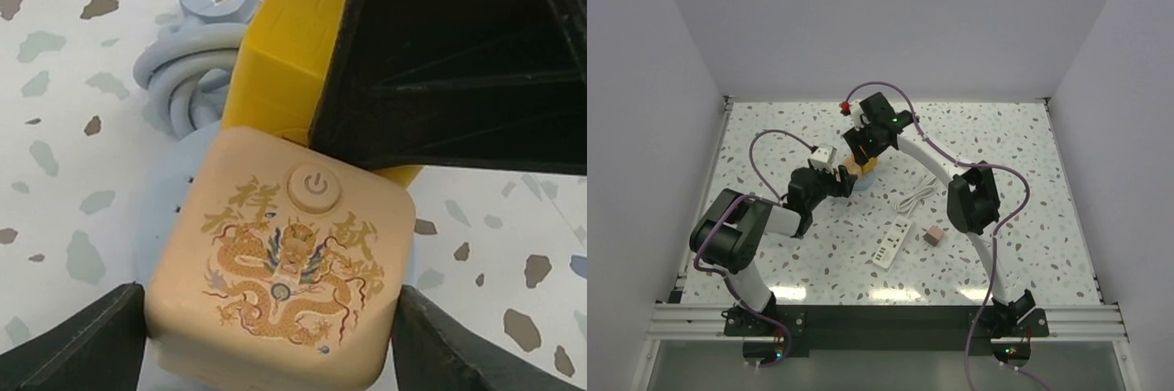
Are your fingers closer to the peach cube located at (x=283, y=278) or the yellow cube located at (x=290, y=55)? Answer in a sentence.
Measured against the peach cube located at (x=283, y=278) and the yellow cube located at (x=290, y=55), the gripper tips sit closer to the peach cube.
